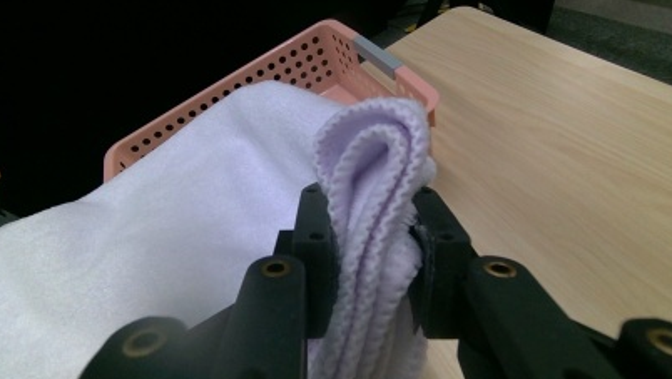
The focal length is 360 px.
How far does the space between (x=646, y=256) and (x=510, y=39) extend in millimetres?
282

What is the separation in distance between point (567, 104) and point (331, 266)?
0.360 metres

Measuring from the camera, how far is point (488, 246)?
289 millimetres

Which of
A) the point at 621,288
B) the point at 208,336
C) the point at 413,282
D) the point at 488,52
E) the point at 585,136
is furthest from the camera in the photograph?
the point at 488,52

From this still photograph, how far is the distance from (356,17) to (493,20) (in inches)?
40.58

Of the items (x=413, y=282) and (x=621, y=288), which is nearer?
(x=413, y=282)

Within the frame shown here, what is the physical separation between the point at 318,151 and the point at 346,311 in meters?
0.041

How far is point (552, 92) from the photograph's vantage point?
0.360 m

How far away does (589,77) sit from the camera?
14.05 inches

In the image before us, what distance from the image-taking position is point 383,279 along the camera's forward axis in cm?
8.1

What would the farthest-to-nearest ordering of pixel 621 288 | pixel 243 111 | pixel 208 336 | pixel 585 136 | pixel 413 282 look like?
pixel 585 136 → pixel 621 288 → pixel 243 111 → pixel 413 282 → pixel 208 336

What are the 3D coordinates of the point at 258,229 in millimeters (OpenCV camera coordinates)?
(-32, 17, 150)

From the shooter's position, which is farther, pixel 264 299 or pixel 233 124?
pixel 233 124

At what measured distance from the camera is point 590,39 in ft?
4.136

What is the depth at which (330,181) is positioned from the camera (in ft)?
0.300

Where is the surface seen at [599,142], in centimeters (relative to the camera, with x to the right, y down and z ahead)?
(22.7, -4.0, 31.2)

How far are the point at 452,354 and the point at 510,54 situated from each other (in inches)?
13.11

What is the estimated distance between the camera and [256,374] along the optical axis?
1.88 inches

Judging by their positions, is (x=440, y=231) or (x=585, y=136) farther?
(x=585, y=136)

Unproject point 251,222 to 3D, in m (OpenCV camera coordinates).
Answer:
(-0.036, 0.014, 0.153)

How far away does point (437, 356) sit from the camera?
25.4cm

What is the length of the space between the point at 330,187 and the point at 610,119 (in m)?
0.343

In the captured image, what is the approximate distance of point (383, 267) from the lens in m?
0.081
